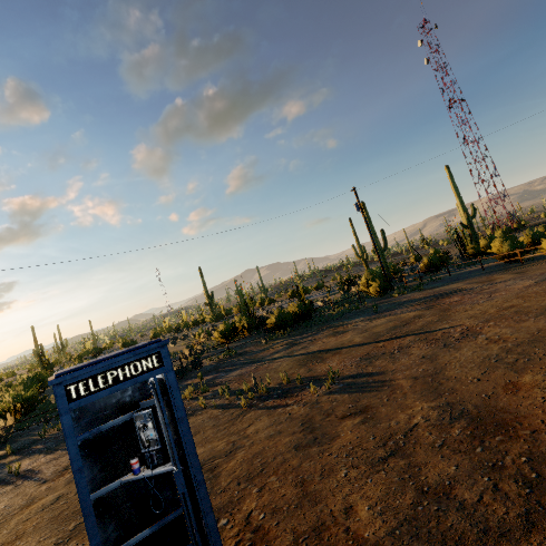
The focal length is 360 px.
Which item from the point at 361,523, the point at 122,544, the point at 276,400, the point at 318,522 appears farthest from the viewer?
the point at 276,400

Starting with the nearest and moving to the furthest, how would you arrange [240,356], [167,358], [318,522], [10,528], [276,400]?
[167,358] < [318,522] < [10,528] < [276,400] < [240,356]

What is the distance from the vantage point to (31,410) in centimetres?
2040

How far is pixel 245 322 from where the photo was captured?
2841cm

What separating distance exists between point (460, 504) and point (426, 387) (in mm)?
3642

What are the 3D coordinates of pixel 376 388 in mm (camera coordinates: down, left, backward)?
(2647, -2401, -8425)

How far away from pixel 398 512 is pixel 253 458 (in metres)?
3.31

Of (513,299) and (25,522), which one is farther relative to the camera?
(513,299)

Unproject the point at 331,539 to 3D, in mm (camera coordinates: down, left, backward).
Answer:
(2969, -666, -4247)

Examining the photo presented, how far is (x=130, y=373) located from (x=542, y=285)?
14258 millimetres

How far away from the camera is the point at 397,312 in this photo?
1758 centimetres

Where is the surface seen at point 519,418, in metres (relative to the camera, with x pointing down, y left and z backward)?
(2.12, -3.62, -5.28)

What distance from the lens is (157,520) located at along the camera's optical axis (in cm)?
425

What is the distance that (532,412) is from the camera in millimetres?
5273

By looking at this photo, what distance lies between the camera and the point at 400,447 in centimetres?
565

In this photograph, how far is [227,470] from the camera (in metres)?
6.88

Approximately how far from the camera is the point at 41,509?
7.97m

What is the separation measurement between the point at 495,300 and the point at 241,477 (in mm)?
11065

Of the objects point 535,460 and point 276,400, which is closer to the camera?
point 535,460

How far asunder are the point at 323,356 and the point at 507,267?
1535cm

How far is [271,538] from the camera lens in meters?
4.64

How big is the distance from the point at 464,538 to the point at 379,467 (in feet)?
5.57

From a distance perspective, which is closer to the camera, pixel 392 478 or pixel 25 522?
pixel 392 478
